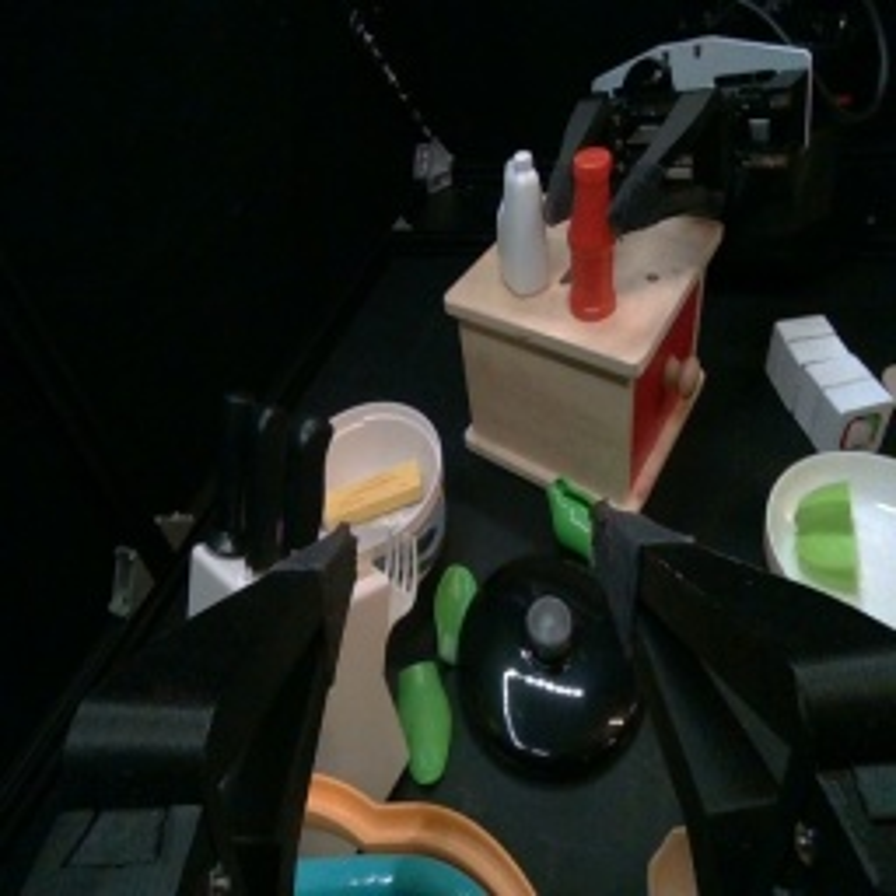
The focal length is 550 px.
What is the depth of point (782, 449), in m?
0.41
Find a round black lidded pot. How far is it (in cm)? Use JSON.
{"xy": [561, 666], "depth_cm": 31.3}
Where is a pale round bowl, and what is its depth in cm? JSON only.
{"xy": [376, 474], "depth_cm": 42.3}
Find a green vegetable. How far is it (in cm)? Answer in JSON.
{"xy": [428, 722], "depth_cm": 32.2}
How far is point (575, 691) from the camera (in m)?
0.31
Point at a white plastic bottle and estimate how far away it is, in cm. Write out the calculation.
Position in the image: (519, 225)
Endpoints: (498, 224), (544, 224)
Span in pixels = 544 - 498 = 46 px
Physical span ≈ 2.9 cm
Depth = focal length · physical span / span in pixels = 550 · 2.9 / 46 = 34.7 cm
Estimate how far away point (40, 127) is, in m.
0.31
